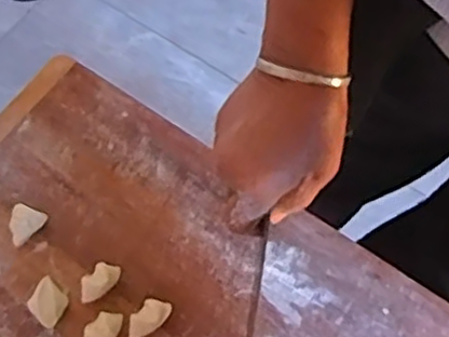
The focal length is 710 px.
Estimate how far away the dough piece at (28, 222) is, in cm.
56.8
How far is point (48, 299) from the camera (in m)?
0.528
